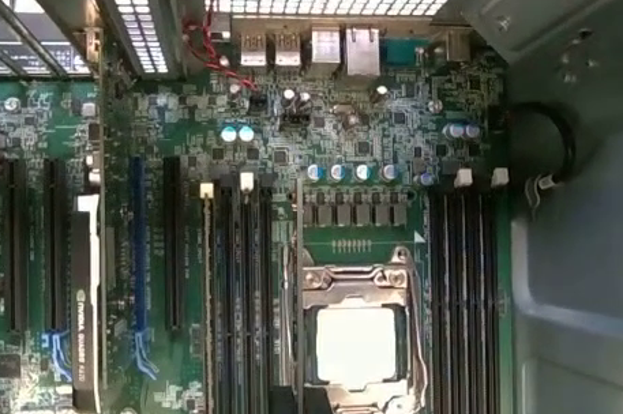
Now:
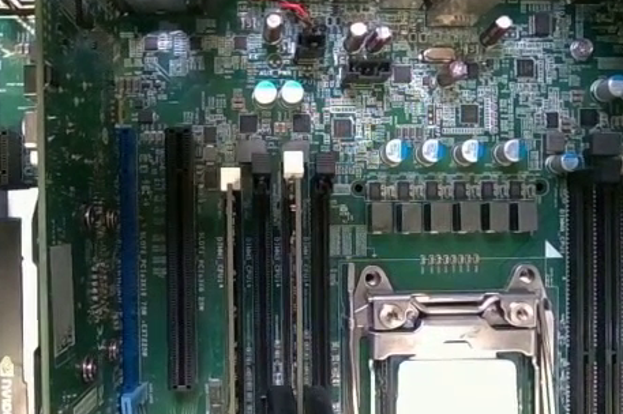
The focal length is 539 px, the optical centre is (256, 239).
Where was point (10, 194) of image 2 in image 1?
[79, 198]
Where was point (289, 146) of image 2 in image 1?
[244, 169]
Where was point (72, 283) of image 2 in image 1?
[114, 252]
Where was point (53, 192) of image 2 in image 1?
[107, 197]
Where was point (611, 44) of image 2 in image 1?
[455, 102]
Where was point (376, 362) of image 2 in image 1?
[304, 311]
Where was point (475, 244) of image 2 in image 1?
[368, 233]
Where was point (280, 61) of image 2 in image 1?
[238, 113]
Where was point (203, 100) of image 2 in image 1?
[188, 138]
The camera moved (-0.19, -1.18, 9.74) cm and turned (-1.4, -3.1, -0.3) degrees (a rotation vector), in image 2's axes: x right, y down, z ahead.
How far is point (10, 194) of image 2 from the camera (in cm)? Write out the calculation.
Match in image 1: (79, 198)
Lens distortion: small
With the camera's turn undone = (79, 198) rotated by (1.4, 3.1, 0.3) degrees = (111, 185)
Disparity in x = 111 - 10 = 101 px
Pixels from centre = 111 - 256 = -145 px
Depth = (focal length * move right - pixels from centre * move ahead) / disparity = (539 * (-0.19) - (-145) * 9.74) / 101 = (-102.41 - (-1412.3)) / 101 = 1309.89 / 101 = 13.0 cm
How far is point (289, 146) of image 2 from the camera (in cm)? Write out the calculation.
Match in image 1: (244, 169)
Lens distortion: small
With the camera's turn undone = (244, 169) rotated by (1.4, 3.1, 0.3) degrees = (274, 156)
Disparity in x = 274 - 289 = -15 px
Pixels from centre = 274 - 256 = 18 px
Depth = (focal length * move right - pixels from centre * move ahead) / disparity = (539 * (-0.19) - 18 * 9.74) / (-15) = (-102.41 - 175.32) / (-15) = -277.73 / (-15) = 18.5 cm
